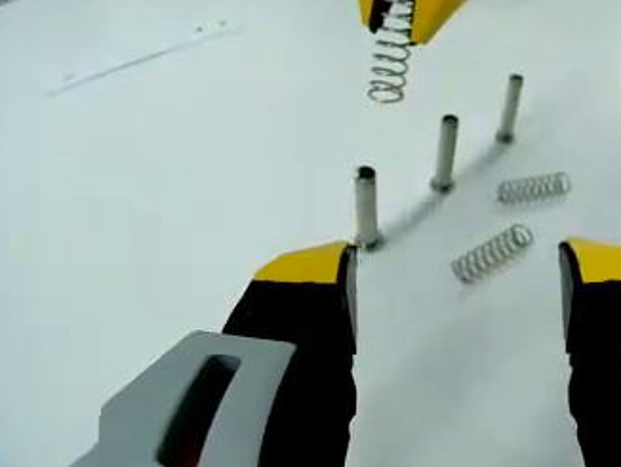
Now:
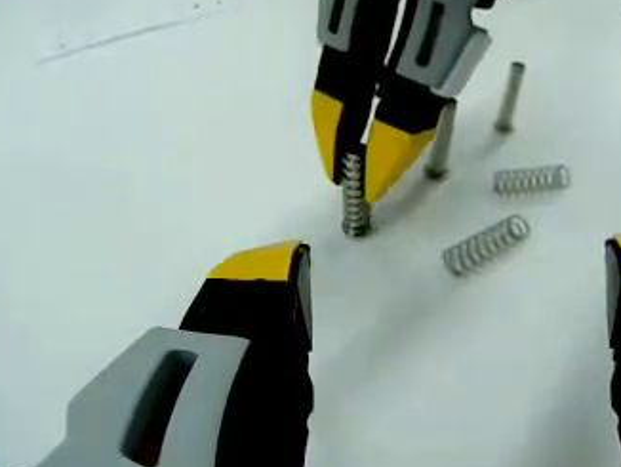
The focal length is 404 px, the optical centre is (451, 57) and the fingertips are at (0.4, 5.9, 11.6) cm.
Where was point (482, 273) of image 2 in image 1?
[489, 281]
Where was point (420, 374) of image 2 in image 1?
[434, 378]
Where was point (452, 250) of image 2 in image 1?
[460, 261]
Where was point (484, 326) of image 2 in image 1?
[492, 331]
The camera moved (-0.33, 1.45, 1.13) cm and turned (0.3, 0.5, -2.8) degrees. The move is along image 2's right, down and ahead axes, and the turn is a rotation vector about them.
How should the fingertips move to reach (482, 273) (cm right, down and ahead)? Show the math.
Match in image 1: (489, 281)
Lens distortion: too large to triangulate
Depth ≈ 19.6 cm
Right of the camera ≈ 1.7 cm
Down from the camera ≈ 11.7 cm
Offset = (right, down, depth) − fingertips = (1.7, 11.7, 19.6) − (0.4, 5.9, 11.6) = (1.3, 5.8, 8.0) cm
Between the fingers? no
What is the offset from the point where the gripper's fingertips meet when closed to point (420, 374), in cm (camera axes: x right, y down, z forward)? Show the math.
Match in image 1: (434, 378)
Lens distortion: too large to triangulate
Depth ≈ 13.7 cm
Right of the camera ≈ -1.4 cm
Down from the camera ≈ 13.9 cm
Offset = (right, down, depth) − fingertips = (-1.4, 13.9, 13.7) − (0.4, 5.9, 11.6) = (-1.8, 8.0, 2.1) cm
Between the fingers? no
